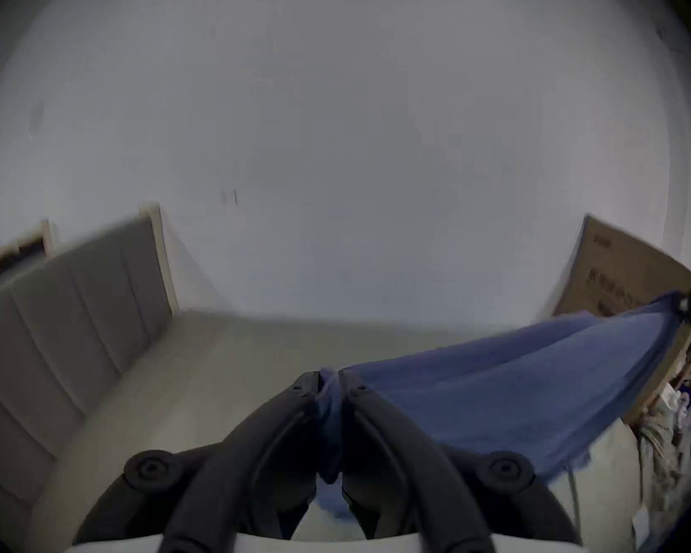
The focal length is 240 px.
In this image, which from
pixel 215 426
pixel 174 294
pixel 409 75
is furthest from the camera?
pixel 174 294

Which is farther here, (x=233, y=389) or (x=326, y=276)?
(x=326, y=276)

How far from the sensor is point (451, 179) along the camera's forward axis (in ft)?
1.834

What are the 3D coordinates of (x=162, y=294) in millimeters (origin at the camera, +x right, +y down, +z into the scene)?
(-583, 62, 616)

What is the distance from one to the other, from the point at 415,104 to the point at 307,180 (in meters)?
0.342

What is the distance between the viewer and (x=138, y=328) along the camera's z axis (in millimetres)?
492

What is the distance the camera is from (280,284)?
691mm

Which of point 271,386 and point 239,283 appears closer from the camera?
point 271,386

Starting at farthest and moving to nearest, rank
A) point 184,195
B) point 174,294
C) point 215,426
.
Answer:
point 174,294 > point 184,195 > point 215,426

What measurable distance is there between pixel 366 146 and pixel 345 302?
44.3cm

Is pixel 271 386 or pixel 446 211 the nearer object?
pixel 271 386

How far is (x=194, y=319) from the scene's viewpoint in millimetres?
666

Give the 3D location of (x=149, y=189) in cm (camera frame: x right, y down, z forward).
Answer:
(-60.9, -27.4, 54.5)

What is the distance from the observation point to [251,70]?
1.403 ft

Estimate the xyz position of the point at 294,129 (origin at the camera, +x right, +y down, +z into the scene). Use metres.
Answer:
(-0.121, -0.361, 0.506)

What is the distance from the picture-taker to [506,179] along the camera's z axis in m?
0.551

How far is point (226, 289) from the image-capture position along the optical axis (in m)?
0.699

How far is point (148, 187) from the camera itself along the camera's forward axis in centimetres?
54.3

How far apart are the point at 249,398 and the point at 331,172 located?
56.0 cm

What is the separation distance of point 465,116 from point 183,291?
102.1cm

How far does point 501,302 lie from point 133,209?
4.285 feet

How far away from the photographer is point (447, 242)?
0.636m

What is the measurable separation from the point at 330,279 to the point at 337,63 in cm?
58.9
